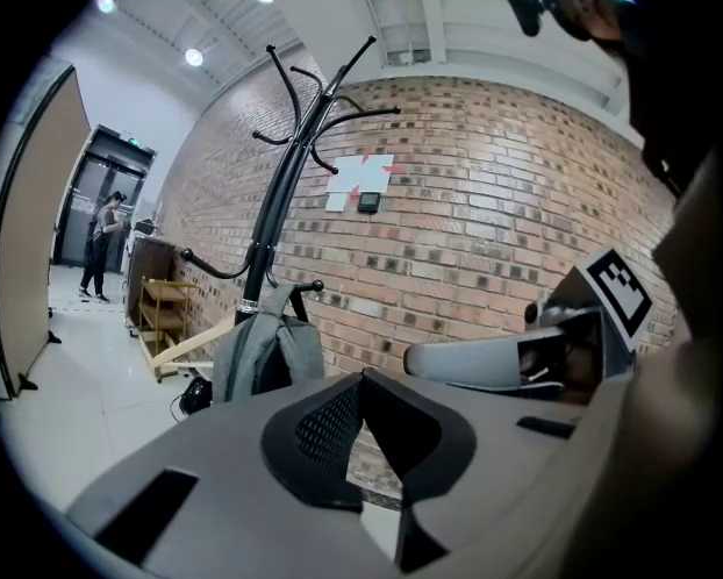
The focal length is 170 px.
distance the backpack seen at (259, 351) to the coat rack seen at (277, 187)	291 mm
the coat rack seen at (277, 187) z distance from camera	288 mm
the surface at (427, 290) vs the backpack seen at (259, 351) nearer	The backpack seen at (259, 351)
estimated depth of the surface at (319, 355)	351 mm
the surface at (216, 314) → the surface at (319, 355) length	1011 mm
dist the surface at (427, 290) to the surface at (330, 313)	375 mm
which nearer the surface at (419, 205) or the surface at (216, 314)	The surface at (419, 205)
